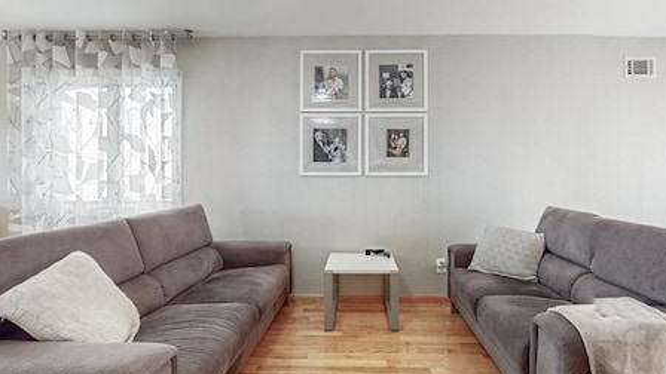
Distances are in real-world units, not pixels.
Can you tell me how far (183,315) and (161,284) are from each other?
408 millimetres

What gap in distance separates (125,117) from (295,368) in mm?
2675

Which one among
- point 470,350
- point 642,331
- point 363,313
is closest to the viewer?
point 642,331

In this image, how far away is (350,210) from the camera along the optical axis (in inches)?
145

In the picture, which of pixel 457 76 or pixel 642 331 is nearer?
pixel 642 331

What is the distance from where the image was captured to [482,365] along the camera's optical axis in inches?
94.8

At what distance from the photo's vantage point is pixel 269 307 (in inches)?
108

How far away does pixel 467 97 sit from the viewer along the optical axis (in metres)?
3.56

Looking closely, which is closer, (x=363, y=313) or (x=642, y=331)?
(x=642, y=331)

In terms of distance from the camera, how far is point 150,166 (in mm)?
3634

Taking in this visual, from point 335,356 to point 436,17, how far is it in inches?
107

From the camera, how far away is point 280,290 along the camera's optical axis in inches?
121

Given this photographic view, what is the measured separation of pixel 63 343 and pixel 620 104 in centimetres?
440

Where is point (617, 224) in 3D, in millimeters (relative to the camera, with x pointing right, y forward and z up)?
(1763, 2295, -232)

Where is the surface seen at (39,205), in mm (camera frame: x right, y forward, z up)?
(-2636, 3667, -159)

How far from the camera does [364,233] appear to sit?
12.1ft

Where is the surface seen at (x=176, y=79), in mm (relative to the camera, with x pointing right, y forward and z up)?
(-1443, 3645, 1008)

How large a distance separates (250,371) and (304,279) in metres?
1.36

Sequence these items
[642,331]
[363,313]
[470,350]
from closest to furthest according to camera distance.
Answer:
[642,331]
[470,350]
[363,313]

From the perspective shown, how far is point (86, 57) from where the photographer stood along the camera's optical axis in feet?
12.0

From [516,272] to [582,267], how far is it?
0.48 metres

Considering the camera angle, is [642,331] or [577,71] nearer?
[642,331]

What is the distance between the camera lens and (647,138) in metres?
3.45
